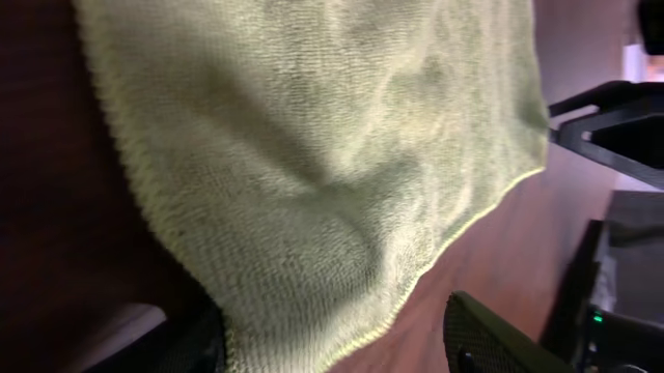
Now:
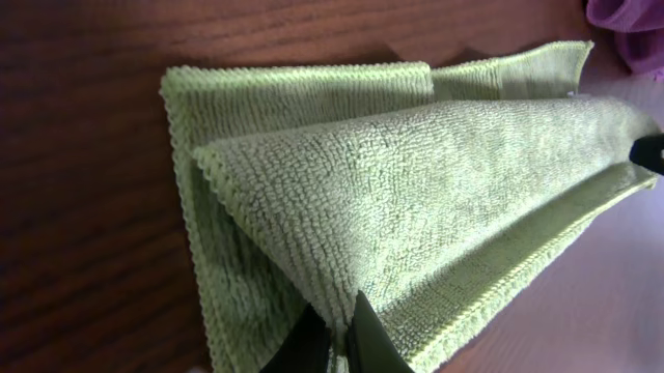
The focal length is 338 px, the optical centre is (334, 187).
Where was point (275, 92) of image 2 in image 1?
out of view
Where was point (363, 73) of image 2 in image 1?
out of view
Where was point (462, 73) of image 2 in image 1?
out of view
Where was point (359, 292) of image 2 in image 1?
moved
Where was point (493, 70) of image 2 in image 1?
out of view
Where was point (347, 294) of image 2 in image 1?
moved
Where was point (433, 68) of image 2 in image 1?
out of view
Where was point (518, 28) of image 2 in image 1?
out of view
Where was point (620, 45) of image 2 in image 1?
out of view
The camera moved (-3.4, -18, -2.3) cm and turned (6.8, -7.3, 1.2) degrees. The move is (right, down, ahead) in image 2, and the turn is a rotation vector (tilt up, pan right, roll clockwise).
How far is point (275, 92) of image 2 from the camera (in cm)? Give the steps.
Same point in image 1: out of view, so can't triangulate
Estimated depth ≈ 10.3 cm
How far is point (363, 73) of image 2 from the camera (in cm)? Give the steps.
Same point in image 1: out of view, so can't triangulate
Estimated depth ≈ 12.5 cm
